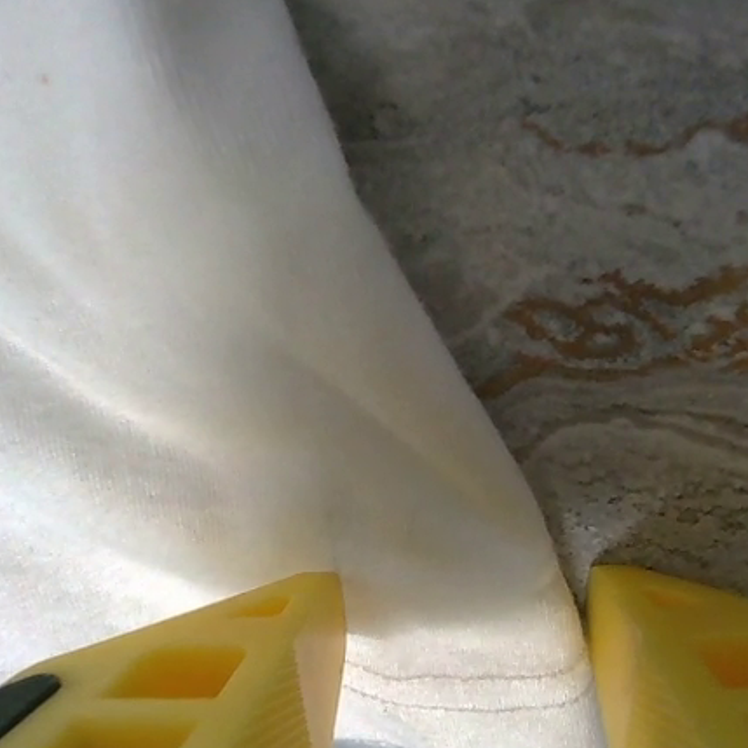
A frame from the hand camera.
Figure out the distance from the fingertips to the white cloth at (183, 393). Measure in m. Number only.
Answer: 0.047
